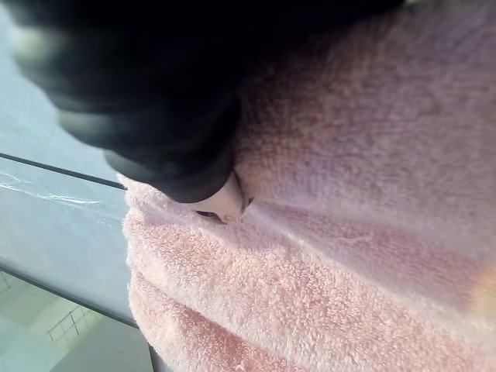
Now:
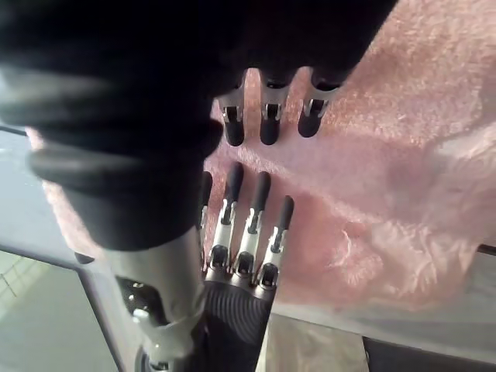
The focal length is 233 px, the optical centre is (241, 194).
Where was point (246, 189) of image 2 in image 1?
hidden
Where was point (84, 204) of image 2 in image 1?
on the gripper
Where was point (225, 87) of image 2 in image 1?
on the gripper
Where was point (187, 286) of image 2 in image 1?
on the gripper
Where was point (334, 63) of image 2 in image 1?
on the gripper
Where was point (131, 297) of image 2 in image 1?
on the gripper
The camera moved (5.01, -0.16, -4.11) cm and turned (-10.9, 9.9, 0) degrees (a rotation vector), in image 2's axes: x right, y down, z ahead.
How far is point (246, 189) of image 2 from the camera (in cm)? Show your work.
Match in image 1: hidden, so can't triangulate
Depth by eye ≈ 21.5 cm
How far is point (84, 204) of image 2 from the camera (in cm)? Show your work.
Match in image 1: it moves with the camera, so can't triangulate
Depth by eye ≈ 5.1 cm
